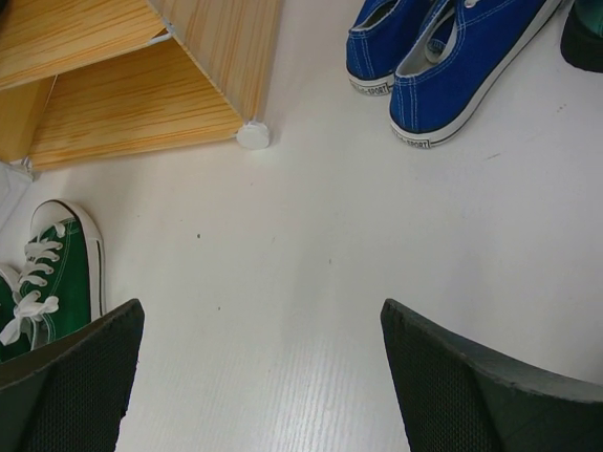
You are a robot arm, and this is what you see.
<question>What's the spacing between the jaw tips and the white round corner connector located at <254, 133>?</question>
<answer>around 325 millimetres</answer>
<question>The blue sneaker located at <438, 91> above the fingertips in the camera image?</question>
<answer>yes</answer>
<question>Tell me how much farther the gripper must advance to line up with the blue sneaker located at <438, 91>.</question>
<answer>around 228 millimetres</answer>
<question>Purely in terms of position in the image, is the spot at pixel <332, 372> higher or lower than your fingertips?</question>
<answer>lower</answer>
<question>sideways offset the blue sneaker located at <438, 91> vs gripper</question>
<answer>right: 142 millimetres</answer>
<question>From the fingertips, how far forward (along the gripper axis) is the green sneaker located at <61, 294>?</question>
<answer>around 175 millimetres</answer>
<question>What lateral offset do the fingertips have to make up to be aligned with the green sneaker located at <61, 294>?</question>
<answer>left: 220 millimetres</answer>
